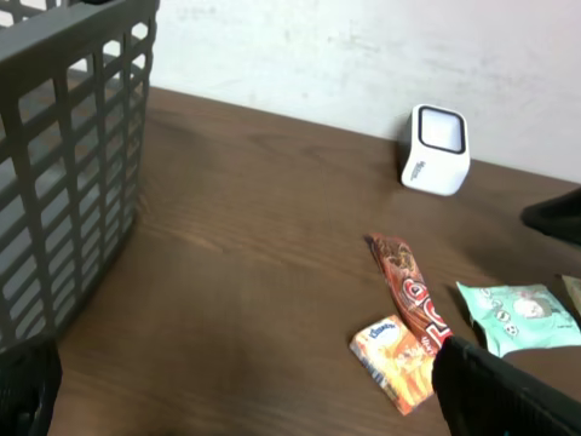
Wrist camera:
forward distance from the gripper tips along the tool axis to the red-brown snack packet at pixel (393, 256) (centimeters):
31.4
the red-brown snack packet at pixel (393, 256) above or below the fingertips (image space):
above
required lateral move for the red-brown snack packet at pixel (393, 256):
right
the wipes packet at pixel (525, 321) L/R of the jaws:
right
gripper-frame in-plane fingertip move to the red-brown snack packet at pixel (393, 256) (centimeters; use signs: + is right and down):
17.1, 16.4
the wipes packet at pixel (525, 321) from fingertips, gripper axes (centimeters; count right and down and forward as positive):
30.2, 21.0, 25.6
